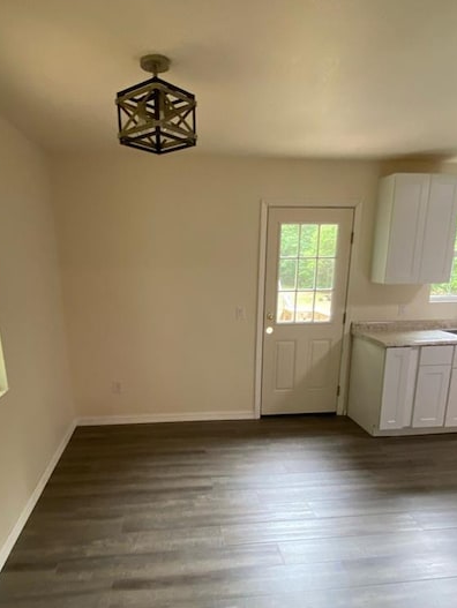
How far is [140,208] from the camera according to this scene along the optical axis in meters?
3.57

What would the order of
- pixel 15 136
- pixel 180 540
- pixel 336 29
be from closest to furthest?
1. pixel 336 29
2. pixel 180 540
3. pixel 15 136

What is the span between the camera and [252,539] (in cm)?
213

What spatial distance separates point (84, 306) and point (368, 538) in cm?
288

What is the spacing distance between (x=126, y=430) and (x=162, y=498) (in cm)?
121

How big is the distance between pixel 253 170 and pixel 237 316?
130 cm

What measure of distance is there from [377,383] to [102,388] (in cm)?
256

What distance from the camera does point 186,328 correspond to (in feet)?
12.3

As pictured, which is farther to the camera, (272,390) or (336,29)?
(272,390)

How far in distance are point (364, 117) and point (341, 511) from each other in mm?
2457

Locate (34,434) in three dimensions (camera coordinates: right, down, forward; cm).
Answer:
(-135, 91, 256)

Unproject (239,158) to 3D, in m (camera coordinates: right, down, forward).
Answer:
(0.08, -1.21, 3.68)

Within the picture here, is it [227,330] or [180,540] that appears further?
[227,330]

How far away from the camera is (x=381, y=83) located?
6.98 feet

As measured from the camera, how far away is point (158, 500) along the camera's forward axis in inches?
97.0

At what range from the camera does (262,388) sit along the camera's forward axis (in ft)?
12.8

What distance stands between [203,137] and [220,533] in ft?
8.79

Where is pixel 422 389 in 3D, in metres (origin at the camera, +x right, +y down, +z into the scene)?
(1.71, 0.79, 3.48)

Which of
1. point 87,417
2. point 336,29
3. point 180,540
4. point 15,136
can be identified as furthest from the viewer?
point 87,417

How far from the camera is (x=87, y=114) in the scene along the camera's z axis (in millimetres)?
2540

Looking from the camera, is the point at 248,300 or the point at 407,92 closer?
the point at 407,92

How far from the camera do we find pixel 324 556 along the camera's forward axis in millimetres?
2006

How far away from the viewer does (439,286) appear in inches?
162
